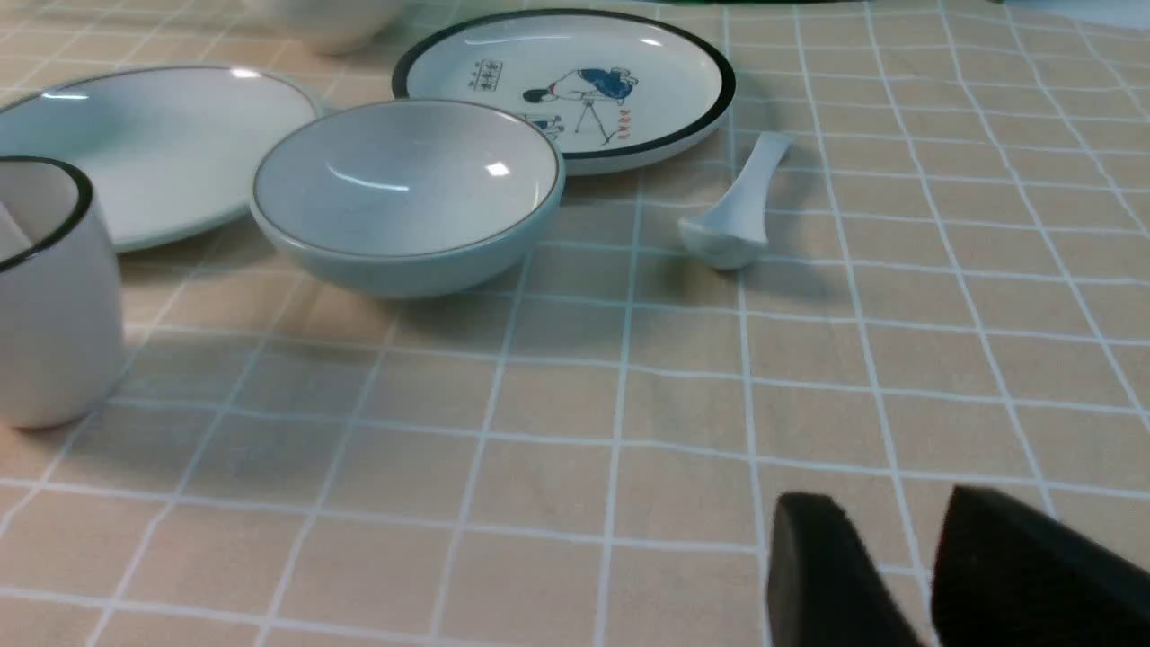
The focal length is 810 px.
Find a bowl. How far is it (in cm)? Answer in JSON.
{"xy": [404, 192], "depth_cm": 39.1}
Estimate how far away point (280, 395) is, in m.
0.306
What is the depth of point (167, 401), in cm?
30.3
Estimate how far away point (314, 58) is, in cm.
52.2
